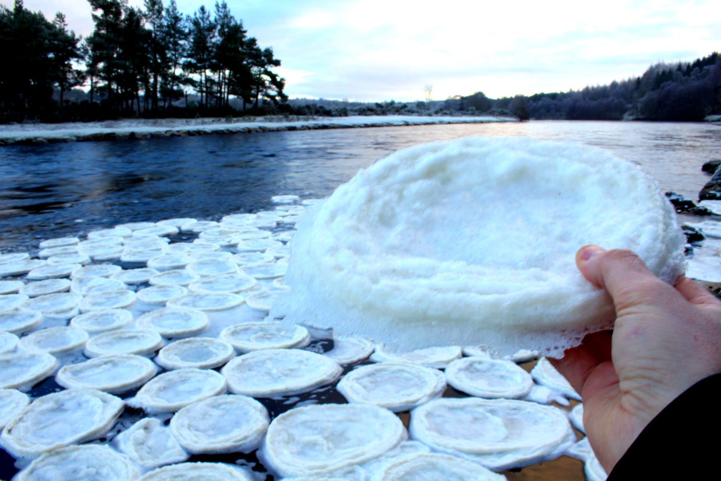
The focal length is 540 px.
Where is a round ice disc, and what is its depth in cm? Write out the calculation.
Pixel: (493, 430)
Edge pixels: (411, 423), (574, 437)
Apparent size = sqrt((574 - 411)^2 + (437 - 423)^2) = 164 px
Real size: about 28.0 cm
Distance from the camera = focal length * real size / apparent size = 540 * 28.0 / 164 = 92.2 cm
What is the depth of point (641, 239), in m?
0.596
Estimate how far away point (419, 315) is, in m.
0.595
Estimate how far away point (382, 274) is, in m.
0.625
